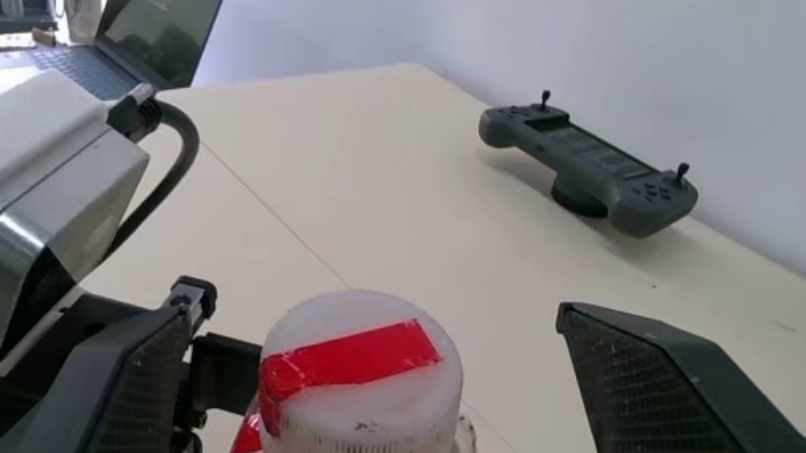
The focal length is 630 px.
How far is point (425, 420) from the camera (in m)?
0.104
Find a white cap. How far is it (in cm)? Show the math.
Location: (363, 402)
Edges: (260, 396), (459, 412)
Size in pixels = √((459 − 260)² + (412 − 396)²) = 200 px
True size ≈ 3.5 cm
Depth = focal length × true size ÷ size in pixels = 630 × 3.5 ÷ 200 = 11.0 cm
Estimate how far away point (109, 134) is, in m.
0.126
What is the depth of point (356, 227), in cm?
52.2
